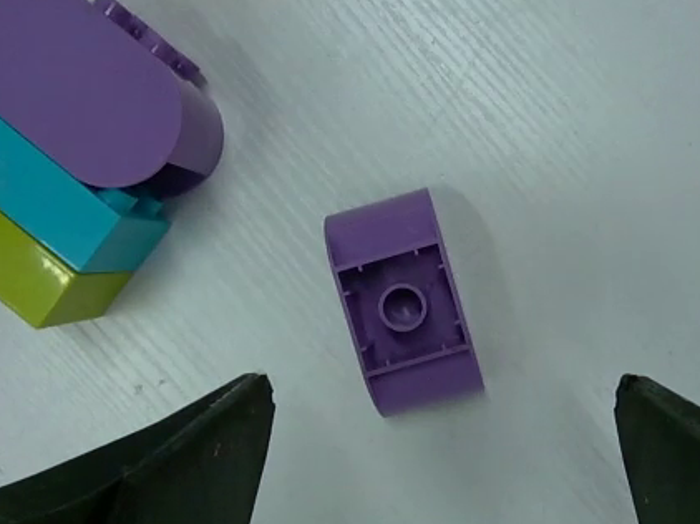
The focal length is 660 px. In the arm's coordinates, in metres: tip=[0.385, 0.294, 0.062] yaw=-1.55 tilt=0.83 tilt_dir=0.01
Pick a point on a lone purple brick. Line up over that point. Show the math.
Lone purple brick: pixel (405, 324)
Spot straight below the gripper: (441, 369)
Gap right in the image: about -0.010 m
Gap up in the image: about 0.013 m
Image right, in the arm's axes = (cos(yaw), sin(yaw)) = (cos(-1.55), sin(-1.55)) = (0.021, -1.000)
Image up, in the arm's axes = (-sin(yaw), cos(yaw)) = (1.000, 0.021)
Move = gap right * image right + gap up * image up = -0.010 * (0.021, -1.000) + 0.013 * (1.000, 0.021) = (0.013, 0.010) m
Goal = tip + move = (0.385, 0.294) + (0.013, 0.010) = (0.398, 0.304) m
Length of the move = sqrt(0.013^2 + 0.010^2) = 0.016 m
Already lined up (within 0.02 m)? 0.016 < 0.02, so yes
